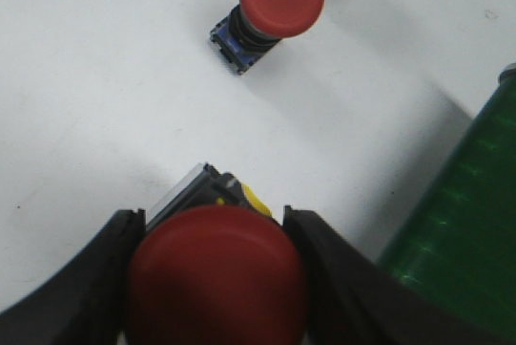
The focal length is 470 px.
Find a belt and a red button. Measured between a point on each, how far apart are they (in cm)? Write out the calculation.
Belt: pixel (468, 212), depth ≈ 21.1 cm
Red button: pixel (216, 294), depth ≈ 9.3 cm
Difference across the image ≈ 11.4 cm
Depth difference = 21.1 - 9.3 = 11.8 cm
Distance = √(difference across the image² + depth difference²) = √(11.4² + 11.8²) = 16.4 cm
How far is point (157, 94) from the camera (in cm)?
26.5
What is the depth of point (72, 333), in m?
0.069
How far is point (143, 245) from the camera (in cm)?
10.0
